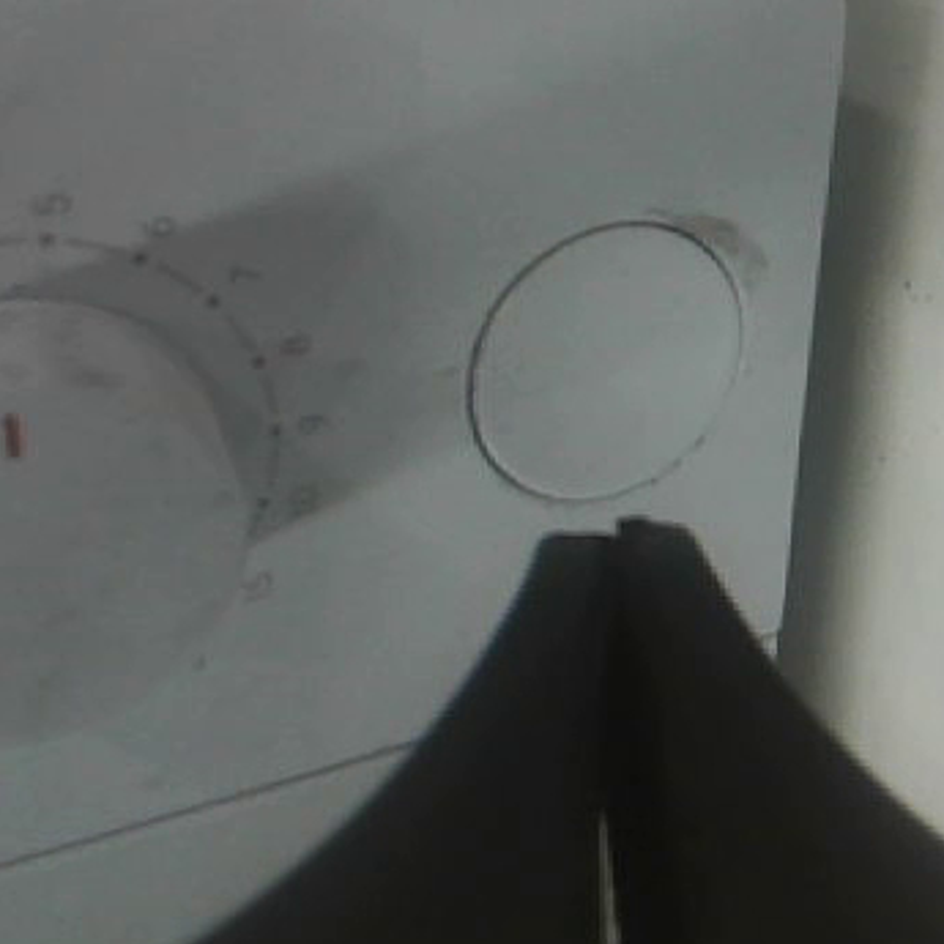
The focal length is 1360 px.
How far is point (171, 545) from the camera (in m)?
0.126
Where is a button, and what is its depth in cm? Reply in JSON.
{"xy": [608, 362], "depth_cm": 16.1}
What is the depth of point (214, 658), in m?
0.152
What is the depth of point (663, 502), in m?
0.173
